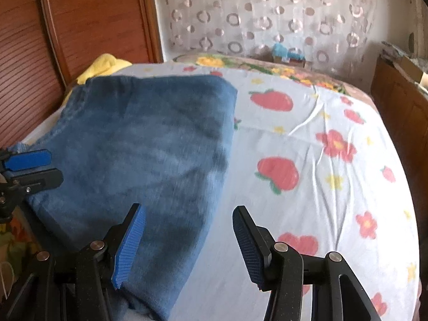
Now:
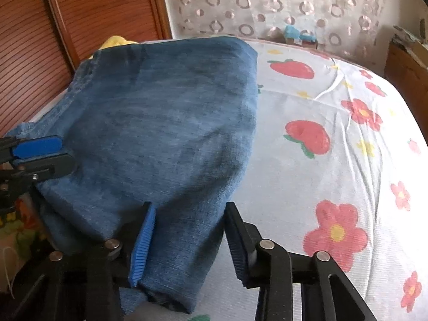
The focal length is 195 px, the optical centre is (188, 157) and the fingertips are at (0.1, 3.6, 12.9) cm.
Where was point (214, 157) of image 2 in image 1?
[190, 193]
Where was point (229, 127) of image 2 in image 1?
[205, 167]
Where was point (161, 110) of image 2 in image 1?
[147, 148]
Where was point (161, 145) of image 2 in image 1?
[147, 181]
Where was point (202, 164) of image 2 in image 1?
[180, 198]
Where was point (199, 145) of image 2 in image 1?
[178, 182]
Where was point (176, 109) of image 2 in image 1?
[160, 148]
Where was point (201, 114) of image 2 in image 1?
[181, 154]
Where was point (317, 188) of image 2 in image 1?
[280, 222]
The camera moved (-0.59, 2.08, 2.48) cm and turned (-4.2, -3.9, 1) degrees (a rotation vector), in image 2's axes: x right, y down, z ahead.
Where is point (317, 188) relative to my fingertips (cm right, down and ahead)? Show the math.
Match in image 1: (280, 222)
Lens distortion: too large to triangulate
Depth ≈ 12.0 cm
Right of the camera ≈ 9.5 cm
Down from the camera ≈ 2.3 cm
Offset = (right, down, depth) - fingertips = (9.5, 2.3, 12.0) - (0.1, 3.6, 12.9) = (9.4, -1.3, -0.9) cm
Is that point where the fingertips would close? no
